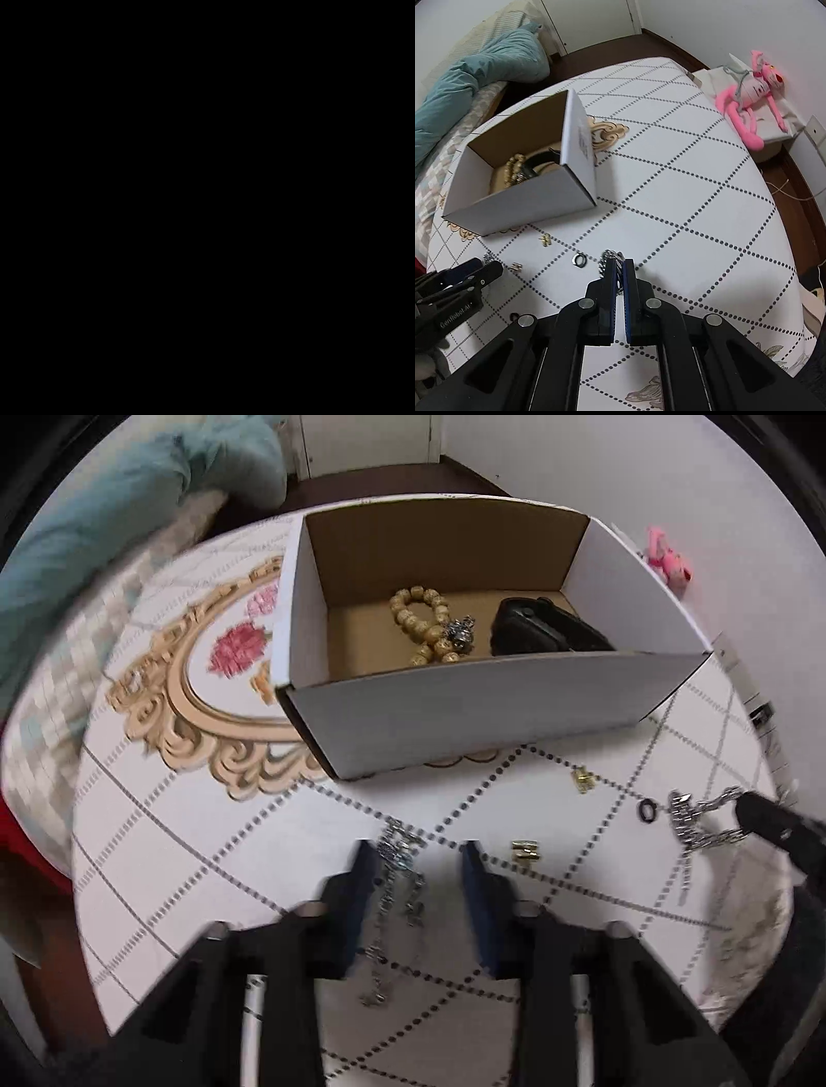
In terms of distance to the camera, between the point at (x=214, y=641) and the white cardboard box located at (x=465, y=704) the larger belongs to the point at (x=214, y=641).
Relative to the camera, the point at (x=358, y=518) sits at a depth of 0.125 m.
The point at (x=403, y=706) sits 0.094 m from the camera.
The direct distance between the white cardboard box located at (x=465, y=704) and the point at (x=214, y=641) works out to 0.182 m.
